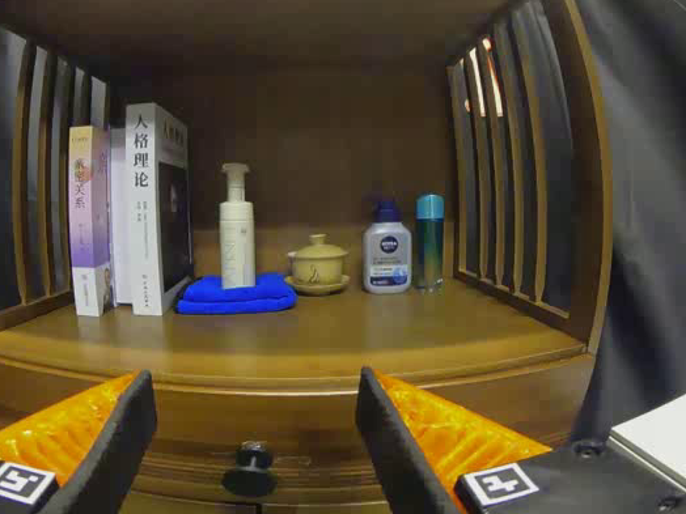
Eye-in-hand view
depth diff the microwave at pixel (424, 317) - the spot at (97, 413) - Not found
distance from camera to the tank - No tank visible
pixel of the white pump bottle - (236, 222)
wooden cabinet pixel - (276, 348)
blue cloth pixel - (245, 300)
